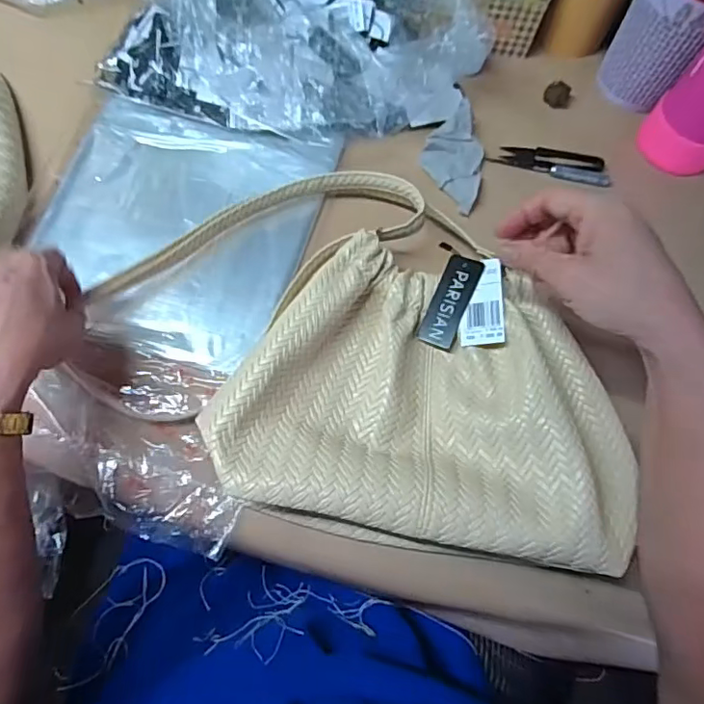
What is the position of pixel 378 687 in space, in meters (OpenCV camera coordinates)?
(0.015, 0.208, 0.337)

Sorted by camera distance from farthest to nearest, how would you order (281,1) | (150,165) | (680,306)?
(281,1), (150,165), (680,306)

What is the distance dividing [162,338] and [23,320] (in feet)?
0.447

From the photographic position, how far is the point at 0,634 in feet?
0.958

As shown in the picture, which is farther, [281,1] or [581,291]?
[281,1]

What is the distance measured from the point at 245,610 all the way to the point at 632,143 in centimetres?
59.0

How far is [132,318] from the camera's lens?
449 mm

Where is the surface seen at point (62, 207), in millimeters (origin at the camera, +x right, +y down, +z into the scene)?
(-261, -129, 472)

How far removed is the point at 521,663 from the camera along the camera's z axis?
1.518ft

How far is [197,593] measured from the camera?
44.4 centimetres

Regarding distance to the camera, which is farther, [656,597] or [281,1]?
[281,1]

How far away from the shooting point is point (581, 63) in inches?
24.08

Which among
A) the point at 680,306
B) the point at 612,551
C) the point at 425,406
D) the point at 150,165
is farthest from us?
the point at 150,165

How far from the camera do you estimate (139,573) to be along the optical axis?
17.33 inches

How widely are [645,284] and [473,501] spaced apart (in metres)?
0.165

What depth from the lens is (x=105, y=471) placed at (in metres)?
0.387

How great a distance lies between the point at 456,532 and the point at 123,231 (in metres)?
0.377

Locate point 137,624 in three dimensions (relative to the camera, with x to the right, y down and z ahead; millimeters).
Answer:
(-170, 215, 416)

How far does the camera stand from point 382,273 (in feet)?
1.438

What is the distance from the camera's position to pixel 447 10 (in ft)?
1.738

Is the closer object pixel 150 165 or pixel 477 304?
pixel 477 304

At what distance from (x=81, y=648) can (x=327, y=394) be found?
27.9 centimetres

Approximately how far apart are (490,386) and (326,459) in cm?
13.7
